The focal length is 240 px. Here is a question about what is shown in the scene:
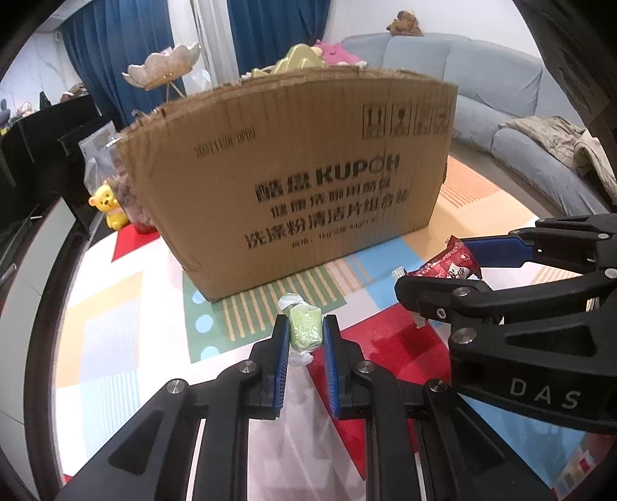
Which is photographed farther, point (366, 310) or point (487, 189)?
point (487, 189)

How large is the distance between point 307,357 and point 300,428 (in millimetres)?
52

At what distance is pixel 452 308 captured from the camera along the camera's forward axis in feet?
0.246

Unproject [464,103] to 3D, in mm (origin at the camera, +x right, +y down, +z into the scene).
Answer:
(652, -656, 649)

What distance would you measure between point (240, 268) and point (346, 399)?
0.427 feet

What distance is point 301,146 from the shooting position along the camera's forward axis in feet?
0.400

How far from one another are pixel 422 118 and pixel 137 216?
1.129ft

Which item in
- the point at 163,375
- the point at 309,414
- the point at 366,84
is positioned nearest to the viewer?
the point at 366,84

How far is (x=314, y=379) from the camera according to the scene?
0.485 feet

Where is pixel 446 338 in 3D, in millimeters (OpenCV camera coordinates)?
(107, 58, 151)

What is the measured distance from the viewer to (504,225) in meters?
0.222

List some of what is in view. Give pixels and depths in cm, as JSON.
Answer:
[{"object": "cardboard box", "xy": [293, 185], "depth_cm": 13.9}, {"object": "small pale green snack", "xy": [305, 330], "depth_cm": 11.7}]

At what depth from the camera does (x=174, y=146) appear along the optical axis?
3.80 inches

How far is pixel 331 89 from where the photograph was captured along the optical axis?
0.333 feet

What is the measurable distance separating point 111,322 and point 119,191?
168mm

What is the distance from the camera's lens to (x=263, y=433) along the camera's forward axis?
0.409 ft

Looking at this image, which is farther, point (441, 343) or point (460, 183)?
point (460, 183)

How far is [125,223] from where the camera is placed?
0.319 meters
